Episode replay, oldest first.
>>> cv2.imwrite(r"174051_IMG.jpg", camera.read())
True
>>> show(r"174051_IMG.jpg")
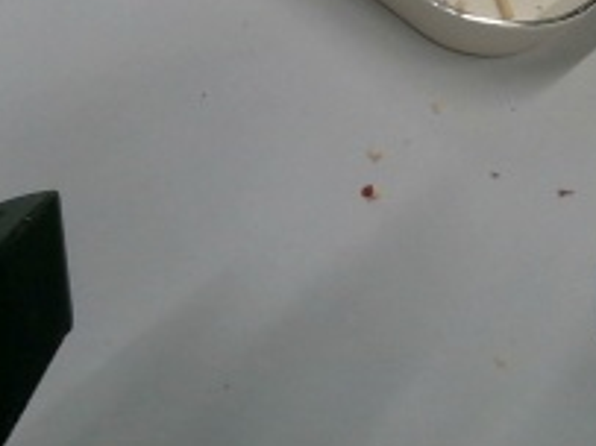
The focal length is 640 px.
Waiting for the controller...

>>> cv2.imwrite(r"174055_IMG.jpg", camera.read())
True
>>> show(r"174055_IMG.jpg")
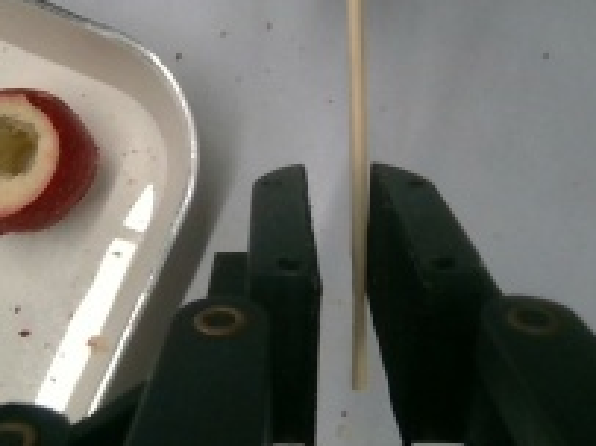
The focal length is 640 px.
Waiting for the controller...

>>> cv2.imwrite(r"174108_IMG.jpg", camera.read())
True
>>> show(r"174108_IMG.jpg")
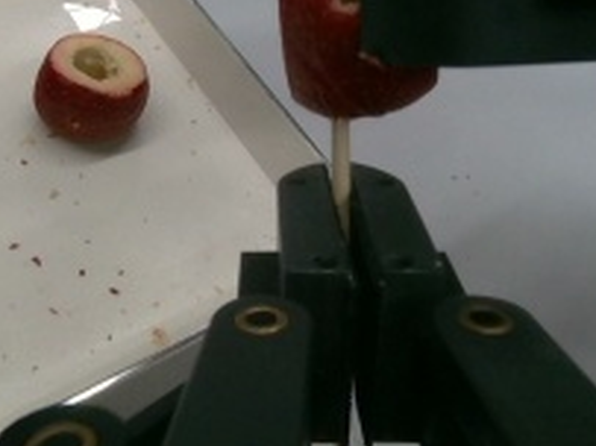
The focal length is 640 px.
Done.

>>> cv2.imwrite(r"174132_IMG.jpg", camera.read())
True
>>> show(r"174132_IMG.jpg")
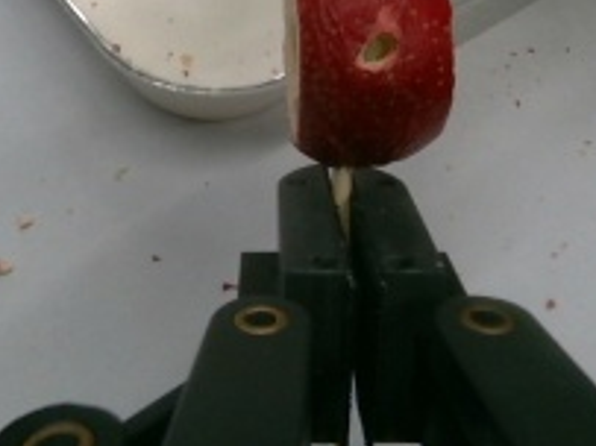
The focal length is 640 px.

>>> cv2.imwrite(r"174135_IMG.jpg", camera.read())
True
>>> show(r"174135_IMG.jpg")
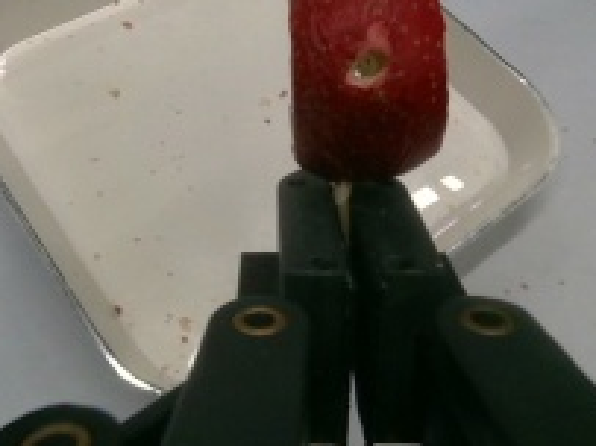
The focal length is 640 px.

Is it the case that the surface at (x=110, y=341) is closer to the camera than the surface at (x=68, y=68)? yes
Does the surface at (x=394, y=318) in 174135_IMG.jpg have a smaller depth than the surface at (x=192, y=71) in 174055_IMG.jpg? yes
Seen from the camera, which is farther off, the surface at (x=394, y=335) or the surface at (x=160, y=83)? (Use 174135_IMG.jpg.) the surface at (x=160, y=83)
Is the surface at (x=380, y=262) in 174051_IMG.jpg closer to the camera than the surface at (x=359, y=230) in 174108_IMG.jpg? no
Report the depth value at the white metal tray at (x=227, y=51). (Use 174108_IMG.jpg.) roughly 20.0 cm
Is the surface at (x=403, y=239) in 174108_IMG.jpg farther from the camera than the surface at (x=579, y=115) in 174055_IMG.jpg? no
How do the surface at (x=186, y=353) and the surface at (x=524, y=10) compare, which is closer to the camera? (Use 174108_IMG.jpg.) the surface at (x=524, y=10)
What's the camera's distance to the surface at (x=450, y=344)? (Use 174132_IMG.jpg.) roughly 6.7 cm
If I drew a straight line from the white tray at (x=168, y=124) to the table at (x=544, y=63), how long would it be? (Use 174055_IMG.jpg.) roughly 9.1 cm
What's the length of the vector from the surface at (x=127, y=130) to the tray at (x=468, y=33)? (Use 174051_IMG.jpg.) roughly 8.8 cm
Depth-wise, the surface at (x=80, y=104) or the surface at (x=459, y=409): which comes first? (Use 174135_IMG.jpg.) the surface at (x=459, y=409)
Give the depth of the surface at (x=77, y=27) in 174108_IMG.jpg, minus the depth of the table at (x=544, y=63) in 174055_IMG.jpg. 4.9 cm
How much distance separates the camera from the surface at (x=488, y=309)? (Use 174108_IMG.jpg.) roughly 7.2 cm
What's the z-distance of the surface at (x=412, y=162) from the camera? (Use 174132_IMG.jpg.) roughly 15.6 cm
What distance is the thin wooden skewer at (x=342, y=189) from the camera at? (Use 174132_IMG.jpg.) roughly 9.3 cm
